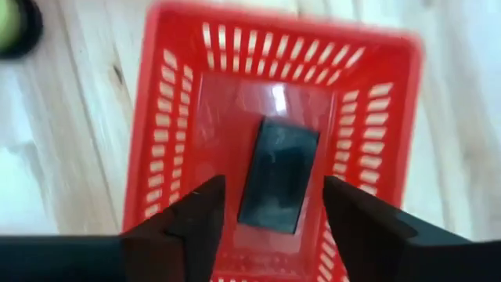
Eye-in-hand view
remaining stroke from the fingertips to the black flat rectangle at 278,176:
3 centimetres.
